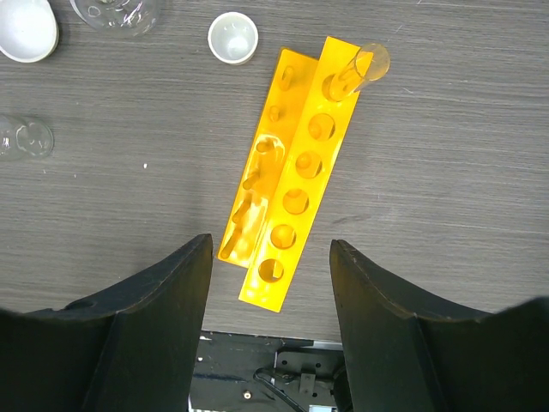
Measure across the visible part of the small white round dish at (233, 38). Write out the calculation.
Real size ≈ 4.5 cm
Edge pixels: (208, 32), (256, 44)
Apparent size = √((256 - 208)² + (44 - 32)²) = 49 px
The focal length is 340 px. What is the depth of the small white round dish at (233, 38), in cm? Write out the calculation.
Distance = focal length × real size / apparent size = 340 × 4.5 / 49 = 31.2 cm
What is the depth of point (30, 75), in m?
0.35
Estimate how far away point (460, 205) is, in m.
0.37
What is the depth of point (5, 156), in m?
0.31
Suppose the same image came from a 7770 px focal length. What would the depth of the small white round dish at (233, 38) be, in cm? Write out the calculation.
Distance = focal length × real size / apparent size = 7770 × 4.5 / 49 = 713.6 cm
